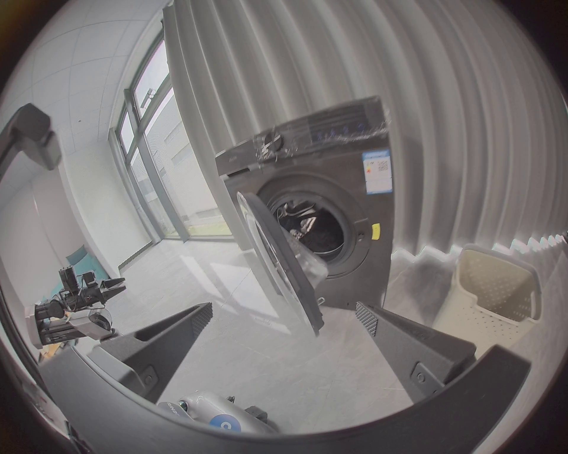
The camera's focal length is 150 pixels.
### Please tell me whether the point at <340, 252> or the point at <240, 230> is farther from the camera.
the point at <240, 230>

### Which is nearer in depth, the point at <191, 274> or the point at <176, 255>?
the point at <191, 274>

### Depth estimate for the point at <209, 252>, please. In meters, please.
approx. 1.78 m

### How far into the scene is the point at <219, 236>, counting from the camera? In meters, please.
approx. 1.98 m

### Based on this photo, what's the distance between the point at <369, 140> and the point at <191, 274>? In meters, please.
approx. 1.76 m

